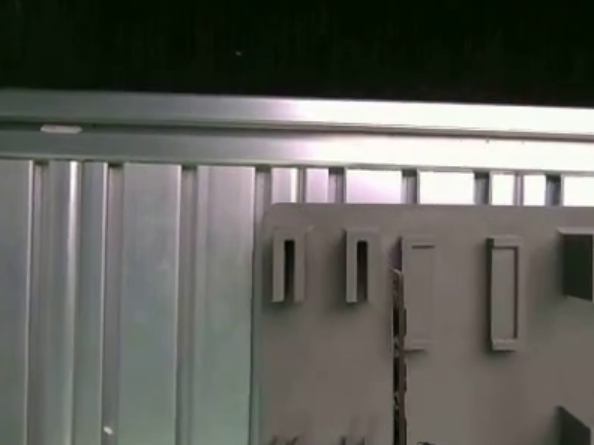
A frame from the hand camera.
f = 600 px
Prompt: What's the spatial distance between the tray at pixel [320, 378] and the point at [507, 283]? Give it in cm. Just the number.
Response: 11.1

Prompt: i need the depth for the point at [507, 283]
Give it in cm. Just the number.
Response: 29.8

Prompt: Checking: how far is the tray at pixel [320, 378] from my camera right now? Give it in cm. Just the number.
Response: 31.6

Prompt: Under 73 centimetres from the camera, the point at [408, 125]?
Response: yes

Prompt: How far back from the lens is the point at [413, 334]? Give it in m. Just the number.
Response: 0.302

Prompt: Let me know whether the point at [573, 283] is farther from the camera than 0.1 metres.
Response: yes

